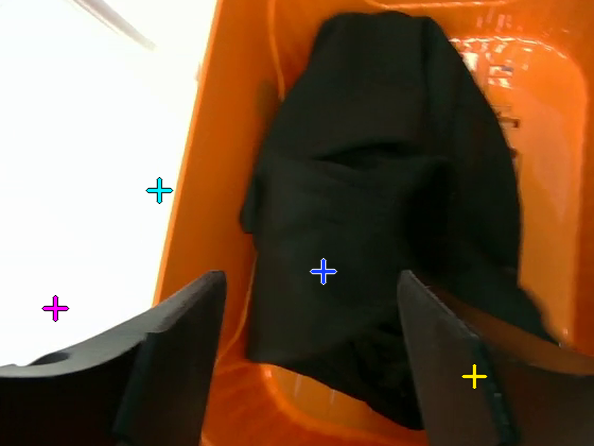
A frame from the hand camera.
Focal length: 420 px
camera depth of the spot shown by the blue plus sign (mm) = 246
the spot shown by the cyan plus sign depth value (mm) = 453
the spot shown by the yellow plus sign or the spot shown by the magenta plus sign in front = spot shown by the yellow plus sign
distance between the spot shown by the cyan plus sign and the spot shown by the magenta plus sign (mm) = 177
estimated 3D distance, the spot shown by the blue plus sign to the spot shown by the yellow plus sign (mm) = 168
